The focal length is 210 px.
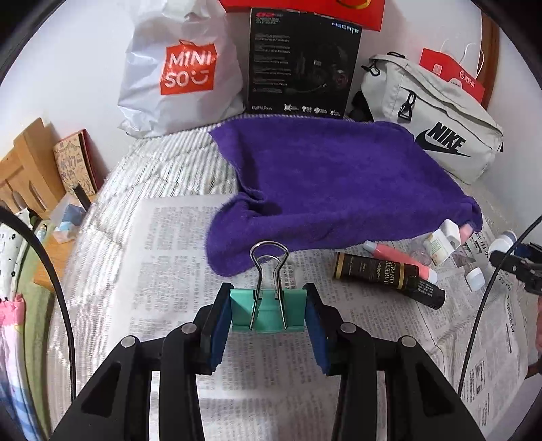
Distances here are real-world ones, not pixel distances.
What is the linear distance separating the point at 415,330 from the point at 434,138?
382 millimetres

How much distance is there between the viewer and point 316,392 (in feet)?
0.351

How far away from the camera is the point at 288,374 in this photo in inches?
4.60

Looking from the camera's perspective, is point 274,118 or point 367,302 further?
point 274,118

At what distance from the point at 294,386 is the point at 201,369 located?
3.24 inches

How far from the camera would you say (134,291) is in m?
0.146

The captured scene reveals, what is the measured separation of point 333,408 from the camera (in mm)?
96

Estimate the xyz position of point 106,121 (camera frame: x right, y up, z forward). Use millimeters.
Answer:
(-453, 319, 384)

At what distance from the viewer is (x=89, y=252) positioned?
0.167m

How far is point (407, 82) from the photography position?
25.4 centimetres

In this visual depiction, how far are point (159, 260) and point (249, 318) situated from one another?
107mm

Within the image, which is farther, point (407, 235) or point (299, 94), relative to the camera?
point (299, 94)

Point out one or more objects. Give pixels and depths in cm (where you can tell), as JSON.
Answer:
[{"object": "newspaper-covered bed", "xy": [176, 258], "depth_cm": 16.9}, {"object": "wooden headboard", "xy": [24, 163]}, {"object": "Miniso shopping bag", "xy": [180, 71], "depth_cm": 21.8}, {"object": "teal metal binder clip", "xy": [268, 310], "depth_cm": 10.6}, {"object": "headset box", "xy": [301, 68], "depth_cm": 29.6}]

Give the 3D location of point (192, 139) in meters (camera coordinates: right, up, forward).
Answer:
(-0.125, 0.159, 0.304)

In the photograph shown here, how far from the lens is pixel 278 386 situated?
11.1 cm

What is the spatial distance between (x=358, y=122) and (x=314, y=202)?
21.3 centimetres

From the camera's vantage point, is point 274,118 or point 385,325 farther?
point 274,118

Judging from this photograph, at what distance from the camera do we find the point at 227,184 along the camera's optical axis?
0.235 metres
